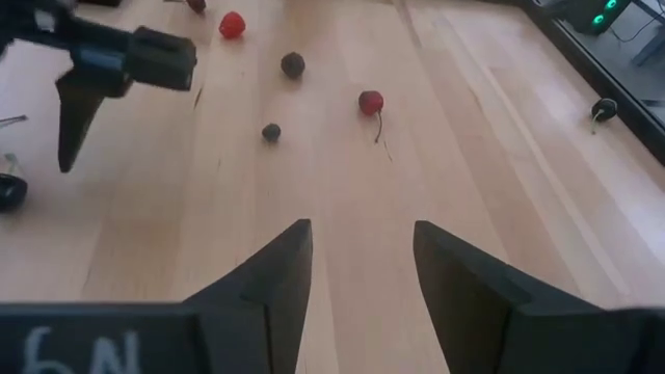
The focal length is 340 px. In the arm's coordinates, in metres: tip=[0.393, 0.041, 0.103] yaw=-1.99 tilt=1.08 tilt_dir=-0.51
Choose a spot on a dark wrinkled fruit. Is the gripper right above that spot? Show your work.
Dark wrinkled fruit: pixel (271, 133)
Going straight down, the gripper lands at: (318, 345)
Offset right in the image: about -0.046 m
Offset up in the image: about 0.157 m
Image right, in the arm's axes = (cos(yaw), sin(yaw)) = (cos(-1.99), sin(-1.99)) = (-0.407, -0.913)
Image up, in the arm's axes = (-sin(yaw), cos(yaw)) = (0.913, -0.407)
Move = offset right * image right + offset up * image up = -0.046 * (-0.407, -0.913) + 0.157 * (0.913, -0.407) = (0.162, -0.022) m
New position = tip + move = (0.393, 0.041) + (0.162, -0.022) = (0.555, 0.019) m
Length of the move = sqrt(0.162^2 + (-0.022)^2) = 0.163 m
Lined up (within 0.02 m)? 0.163 >= 0.02, so no
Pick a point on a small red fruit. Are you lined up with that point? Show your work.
Small red fruit: pixel (370, 100)
Going straight down, the gripper lands at: (318, 345)
Offset right in the image: about 0.038 m
Offset up in the image: about 0.209 m
Image right, in the arm's axes = (cos(yaw), sin(yaw)) = (cos(-1.99), sin(-1.99)) = (-0.407, -0.913)
Image up, in the arm's axes = (-sin(yaw), cos(yaw)) = (0.913, -0.407)
Move = offset right * image right + offset up * image up = 0.038 * (-0.407, -0.913) + 0.209 * (0.913, -0.407) = (0.175, -0.120) m
New position = tip + move = (0.393, 0.041) + (0.175, -0.120) = (0.568, -0.079) m
Length of the move = sqrt(0.175^2 + (-0.120)^2) = 0.212 m
Lined up (within 0.02 m)? 0.212 >= 0.02, so no
